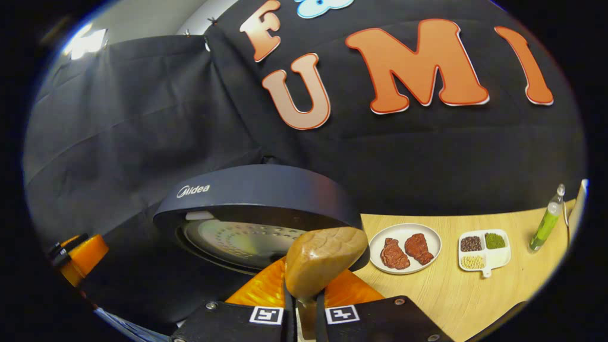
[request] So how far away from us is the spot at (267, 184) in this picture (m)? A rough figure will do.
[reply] 0.11 m or so.
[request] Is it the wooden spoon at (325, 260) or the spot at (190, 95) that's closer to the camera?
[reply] The wooden spoon at (325, 260), by the look of it.
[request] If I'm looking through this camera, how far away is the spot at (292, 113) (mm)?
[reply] Looks like 746 mm.
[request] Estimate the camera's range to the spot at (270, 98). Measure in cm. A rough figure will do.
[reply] Depth: 79 cm.
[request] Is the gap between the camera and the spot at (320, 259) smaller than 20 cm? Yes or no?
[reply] yes
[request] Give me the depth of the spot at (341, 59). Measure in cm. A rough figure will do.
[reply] 51 cm, roughly.
